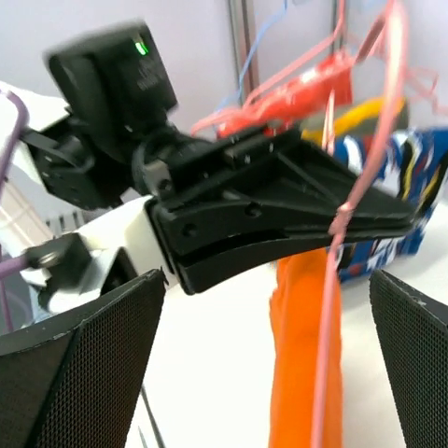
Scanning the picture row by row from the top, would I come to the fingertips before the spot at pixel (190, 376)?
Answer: yes
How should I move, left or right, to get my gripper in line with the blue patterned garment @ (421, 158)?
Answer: right
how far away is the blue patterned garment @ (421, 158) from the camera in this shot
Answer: 50.0 centimetres
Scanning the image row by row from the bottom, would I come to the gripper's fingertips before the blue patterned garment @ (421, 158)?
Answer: yes
